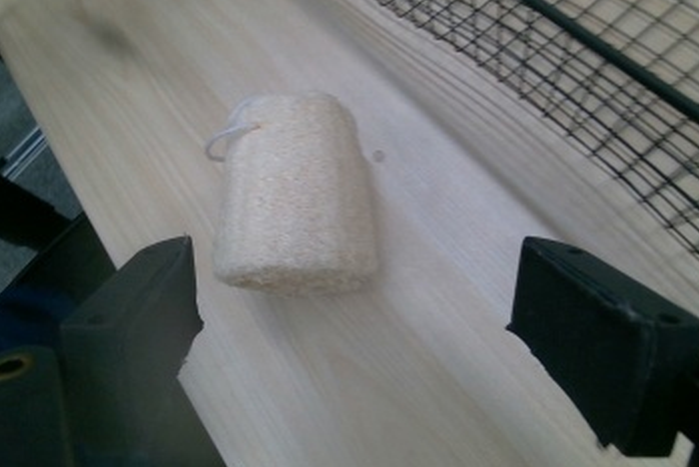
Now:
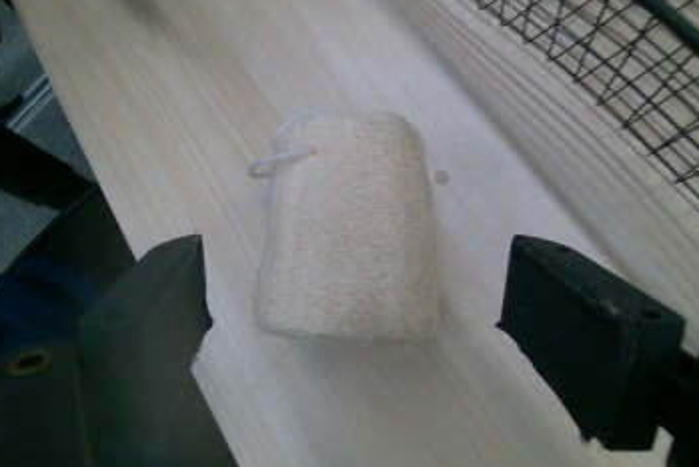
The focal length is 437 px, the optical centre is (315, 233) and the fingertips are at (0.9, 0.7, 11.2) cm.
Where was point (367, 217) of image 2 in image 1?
[303, 171]
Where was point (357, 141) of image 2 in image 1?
[293, 112]
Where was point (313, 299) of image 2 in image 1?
[259, 239]
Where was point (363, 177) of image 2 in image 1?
[299, 140]
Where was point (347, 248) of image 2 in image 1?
[287, 196]
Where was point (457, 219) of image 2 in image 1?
[394, 189]
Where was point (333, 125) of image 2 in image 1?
[272, 102]
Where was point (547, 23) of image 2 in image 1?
[455, 23]
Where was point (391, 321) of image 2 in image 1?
[328, 253]
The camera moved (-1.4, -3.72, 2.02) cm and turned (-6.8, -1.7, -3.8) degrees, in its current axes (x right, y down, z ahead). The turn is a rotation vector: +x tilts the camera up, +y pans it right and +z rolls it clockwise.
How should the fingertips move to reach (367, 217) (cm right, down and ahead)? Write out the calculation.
Match in image 1: (303, 171)
Lens distortion: small
With the camera's turn undone = (303, 171) rotated by (6.8, 1.7, 3.8) degrees = (322, 117)
Parallax in y = 117 - 217 = -100 px
Pixels from centre = 117 - 233 = -116 px
Depth = (focal length * move down - pixels from centre * move ahead) / parallax = (437 * (-3.72) - (-116) * 2.02) / (-100) = (-1625.64 - (-234.32)) / (-100) = -1391.32 / (-100) = 13.9 cm
Right of the camera = (x - centre x) * depth / focal length = (367 - 315) * 13.9 / 437 = 1.7 cm
Down from the camera = (y - centre y) * depth / focal length = (217 - 233) * 13.9 / 437 = -0.5 cm
From the fingertips = (right, down, depth) - fingertips = (1.7, -0.5, 13.9) - (0.9, 0.7, 11.2) = (0.8, -1.2, 2.7) cm
Is that point where the fingertips would close? no
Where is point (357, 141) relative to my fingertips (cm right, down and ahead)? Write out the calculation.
Match in image 1: (293, 112)
Lens distortion: small
With the camera's turn undone = (293, 112) rotated by (6.8, 1.7, 3.8) degrees = (316, 53)
Parallax in y = 53 - 141 = -88 px
Pixels from centre = 53 - 233 = -180 px
Depth = (focal length * move down - pixels from centre * move ahead) / parallax = (437 * (-3.72) - (-180) * 2.02) / (-88) = (-1625.64 - (-363.6)) / (-88) = -1262.04 / (-88) = 14.3 cm
Right of the camera = (x - centre x) * depth / focal length = (357 - 315) * 14.3 / 437 = 1.4 cm
Down from the camera = (y - centre y) * depth / focal length = (141 - 233) * 14.3 / 437 = -3.0 cm
From the fingertips = (right, down, depth) - fingertips = (1.4, -3.0, 14.3) - (0.9, 0.7, 11.2) = (0.5, -3.7, 3.1) cm
Is that point where the fingertips would close? no
